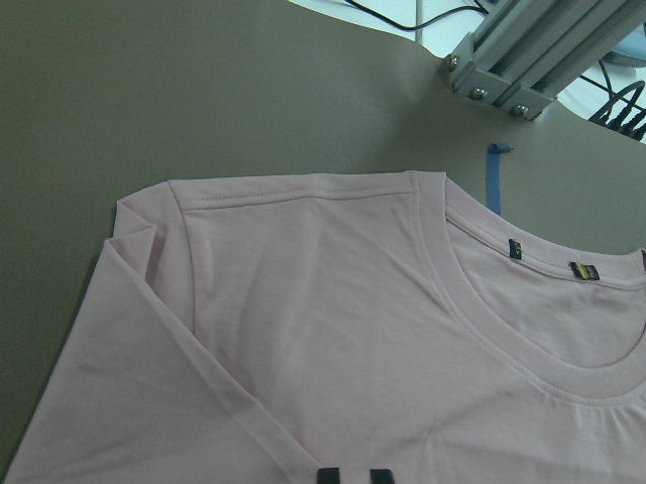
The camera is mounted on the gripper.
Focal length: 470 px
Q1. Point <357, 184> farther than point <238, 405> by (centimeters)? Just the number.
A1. 6.4

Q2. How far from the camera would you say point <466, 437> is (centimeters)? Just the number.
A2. 21.7

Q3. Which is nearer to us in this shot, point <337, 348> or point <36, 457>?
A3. point <36, 457>

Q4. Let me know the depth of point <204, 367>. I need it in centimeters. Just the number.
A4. 18.9

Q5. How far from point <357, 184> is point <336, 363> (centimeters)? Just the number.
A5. 9.6

